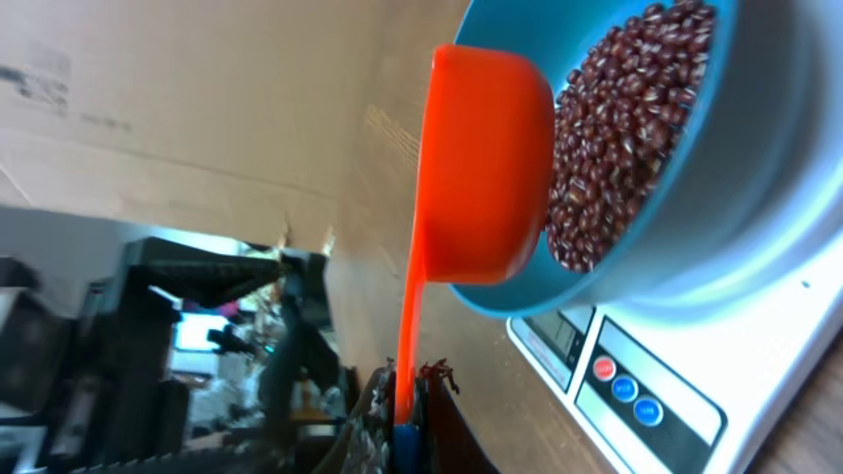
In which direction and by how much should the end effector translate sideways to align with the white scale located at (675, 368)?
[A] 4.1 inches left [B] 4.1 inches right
[B]
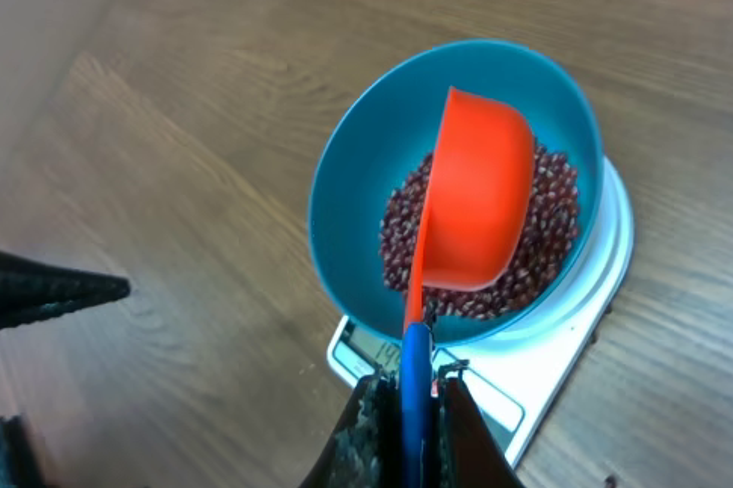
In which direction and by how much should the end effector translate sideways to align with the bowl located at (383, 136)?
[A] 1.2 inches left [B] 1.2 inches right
[A]
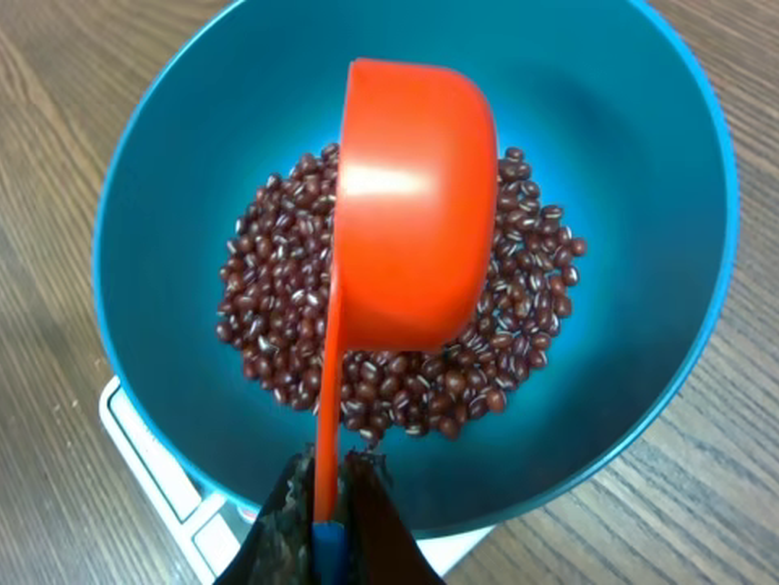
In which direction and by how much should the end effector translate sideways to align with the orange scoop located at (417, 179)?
0.5 inches right
